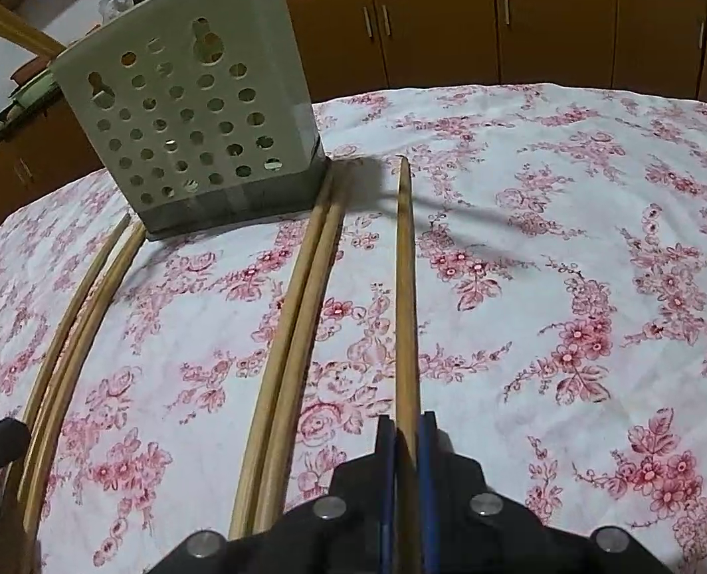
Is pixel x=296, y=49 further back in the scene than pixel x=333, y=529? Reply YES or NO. YES.
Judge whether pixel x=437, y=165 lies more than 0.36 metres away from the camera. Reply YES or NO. NO.
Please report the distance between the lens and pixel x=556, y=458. About 0.109 metres.
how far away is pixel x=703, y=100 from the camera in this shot About 1.018 metres.
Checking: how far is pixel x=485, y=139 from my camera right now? About 0.253 metres.
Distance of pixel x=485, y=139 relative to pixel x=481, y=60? About 1.188 metres.
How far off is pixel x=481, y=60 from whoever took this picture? About 1.178 metres.
